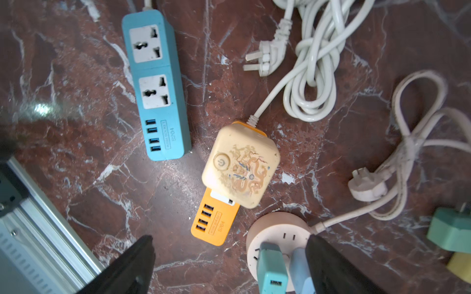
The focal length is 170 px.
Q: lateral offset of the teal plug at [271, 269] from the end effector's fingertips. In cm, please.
4.5 cm right, more or less.

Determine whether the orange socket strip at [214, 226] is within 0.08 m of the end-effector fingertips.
no

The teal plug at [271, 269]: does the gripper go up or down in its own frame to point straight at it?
In the tool frame, the vertical direction toward the teal plug at [271, 269] is down.

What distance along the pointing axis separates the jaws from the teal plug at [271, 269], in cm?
4.5 cm forward.

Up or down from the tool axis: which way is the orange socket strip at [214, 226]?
It's down.

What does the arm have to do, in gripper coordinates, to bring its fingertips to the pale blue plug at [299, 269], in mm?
The TCP reaches the pale blue plug at [299, 269] after a tool-frame translation of 82 mm right, 123 mm down and 55 mm forward.

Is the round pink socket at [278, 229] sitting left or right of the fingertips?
From what I can see, right.

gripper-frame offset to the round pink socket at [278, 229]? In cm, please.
It's 6.2 cm right, 10.1 cm down and 9.0 cm forward.

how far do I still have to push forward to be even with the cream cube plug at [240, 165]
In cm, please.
Something like 5.8 cm.

